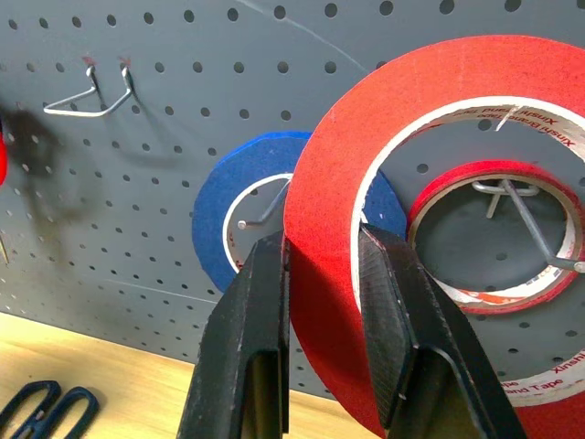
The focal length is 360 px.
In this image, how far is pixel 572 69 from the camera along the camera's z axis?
0.283 ft

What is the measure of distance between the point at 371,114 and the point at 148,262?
0.269 meters

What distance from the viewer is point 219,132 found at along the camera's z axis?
0.223 m

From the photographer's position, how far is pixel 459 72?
91 millimetres

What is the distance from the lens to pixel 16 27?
0.227 m

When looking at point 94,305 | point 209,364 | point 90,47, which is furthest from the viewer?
point 94,305

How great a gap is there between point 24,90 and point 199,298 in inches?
8.13

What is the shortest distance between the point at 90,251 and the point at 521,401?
0.336 meters

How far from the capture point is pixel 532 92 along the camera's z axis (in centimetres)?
8.7

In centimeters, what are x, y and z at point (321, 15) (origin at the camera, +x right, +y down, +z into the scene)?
(1.7, -9.8, 17.3)

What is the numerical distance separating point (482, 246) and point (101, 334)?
0.402 metres

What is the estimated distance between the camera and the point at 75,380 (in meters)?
0.360

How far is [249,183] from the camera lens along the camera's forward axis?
7.05 inches

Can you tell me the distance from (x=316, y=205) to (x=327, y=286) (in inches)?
0.83

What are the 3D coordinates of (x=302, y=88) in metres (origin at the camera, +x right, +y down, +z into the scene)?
(0.009, -0.070, 0.195)

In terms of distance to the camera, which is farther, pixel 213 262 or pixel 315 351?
pixel 213 262

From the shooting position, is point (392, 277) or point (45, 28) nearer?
point (392, 277)

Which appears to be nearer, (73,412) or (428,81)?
(428,81)

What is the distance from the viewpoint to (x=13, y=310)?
441 millimetres

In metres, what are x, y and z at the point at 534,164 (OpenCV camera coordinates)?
(0.121, -0.026, 0.174)

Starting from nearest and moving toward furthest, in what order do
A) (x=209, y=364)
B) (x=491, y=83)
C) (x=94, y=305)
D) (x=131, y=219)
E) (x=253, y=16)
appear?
(x=209, y=364) → (x=491, y=83) → (x=253, y=16) → (x=131, y=219) → (x=94, y=305)

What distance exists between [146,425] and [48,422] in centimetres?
8.7

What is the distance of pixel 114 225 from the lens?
11.68 inches
